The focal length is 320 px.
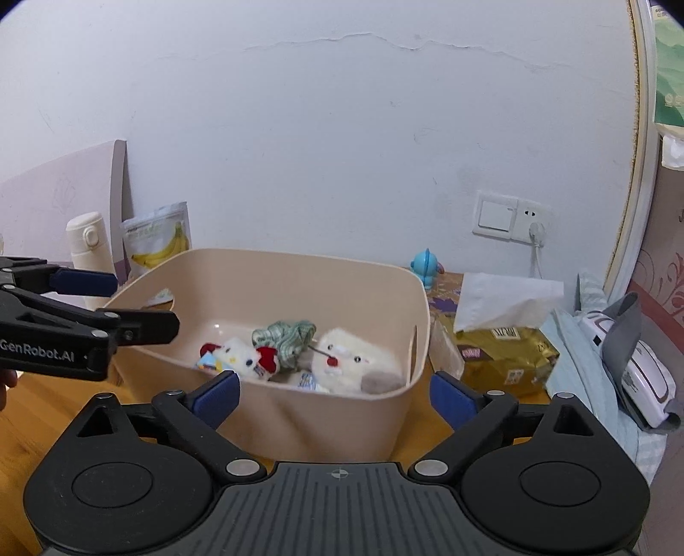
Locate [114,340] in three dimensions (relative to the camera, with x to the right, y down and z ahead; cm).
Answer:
(-9.8, 1.7, 11.4)

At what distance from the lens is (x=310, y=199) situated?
603mm

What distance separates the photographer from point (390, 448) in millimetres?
235

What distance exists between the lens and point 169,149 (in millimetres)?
572

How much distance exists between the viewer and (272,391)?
0.187 m

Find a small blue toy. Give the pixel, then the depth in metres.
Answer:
(426, 265), 0.534 metres

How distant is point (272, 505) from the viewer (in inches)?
1.82

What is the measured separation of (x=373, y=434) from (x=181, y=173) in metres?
0.655

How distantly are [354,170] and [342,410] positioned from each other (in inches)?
19.28

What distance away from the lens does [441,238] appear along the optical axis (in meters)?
0.607

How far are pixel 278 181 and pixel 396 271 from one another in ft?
1.211

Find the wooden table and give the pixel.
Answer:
(39, 411)

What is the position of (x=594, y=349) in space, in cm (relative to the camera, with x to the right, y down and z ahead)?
(42.1, 7.9, 39.8)

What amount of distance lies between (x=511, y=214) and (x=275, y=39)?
57.8 cm

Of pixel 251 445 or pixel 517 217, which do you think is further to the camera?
pixel 517 217

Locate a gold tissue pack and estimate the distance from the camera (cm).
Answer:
[505, 351], 30.2 cm

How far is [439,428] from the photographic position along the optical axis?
0.978 ft

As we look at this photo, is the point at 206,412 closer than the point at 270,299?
Yes

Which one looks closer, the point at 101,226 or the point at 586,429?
the point at 586,429

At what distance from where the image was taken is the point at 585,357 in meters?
0.357
